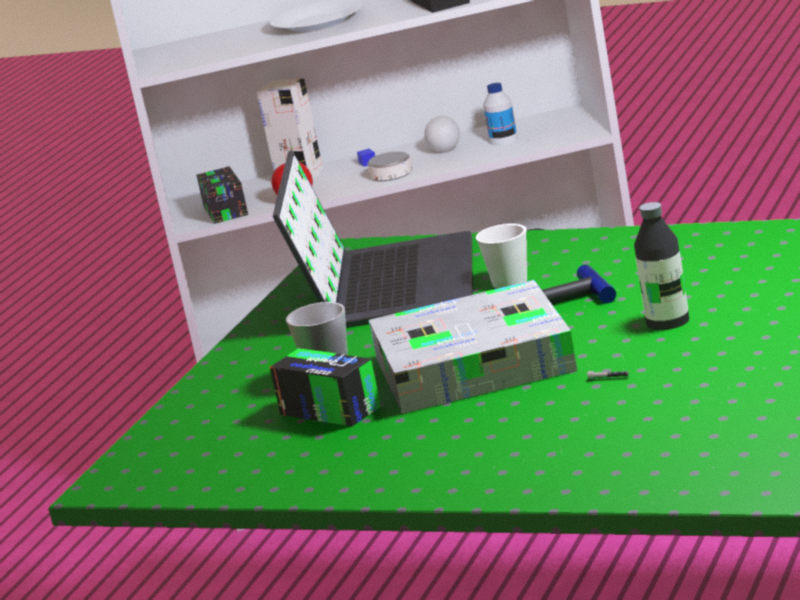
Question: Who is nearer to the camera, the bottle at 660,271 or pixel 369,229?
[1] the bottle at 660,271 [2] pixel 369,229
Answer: 1

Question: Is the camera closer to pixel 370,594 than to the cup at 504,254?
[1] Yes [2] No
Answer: 2

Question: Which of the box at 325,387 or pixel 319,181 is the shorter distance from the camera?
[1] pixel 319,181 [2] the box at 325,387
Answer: 2

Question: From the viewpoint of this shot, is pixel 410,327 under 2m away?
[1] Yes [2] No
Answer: 2

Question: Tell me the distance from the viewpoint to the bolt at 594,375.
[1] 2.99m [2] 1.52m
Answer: 1

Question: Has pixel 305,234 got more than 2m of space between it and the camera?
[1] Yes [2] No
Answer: 1

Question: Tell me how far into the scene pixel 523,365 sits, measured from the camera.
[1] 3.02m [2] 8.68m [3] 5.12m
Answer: 1

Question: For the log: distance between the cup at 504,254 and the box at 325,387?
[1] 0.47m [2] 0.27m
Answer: 1

